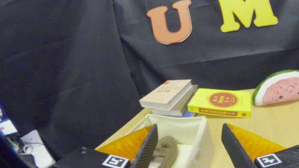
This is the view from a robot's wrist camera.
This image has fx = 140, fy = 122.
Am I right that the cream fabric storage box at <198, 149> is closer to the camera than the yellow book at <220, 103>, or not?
Yep
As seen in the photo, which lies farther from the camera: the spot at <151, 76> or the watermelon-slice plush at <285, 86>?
spot at <151, 76>
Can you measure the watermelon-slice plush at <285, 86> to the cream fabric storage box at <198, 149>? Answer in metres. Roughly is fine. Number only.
0.48
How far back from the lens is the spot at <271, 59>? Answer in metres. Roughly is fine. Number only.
0.60
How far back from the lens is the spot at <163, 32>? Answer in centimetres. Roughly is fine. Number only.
93
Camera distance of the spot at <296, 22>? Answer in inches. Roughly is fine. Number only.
16
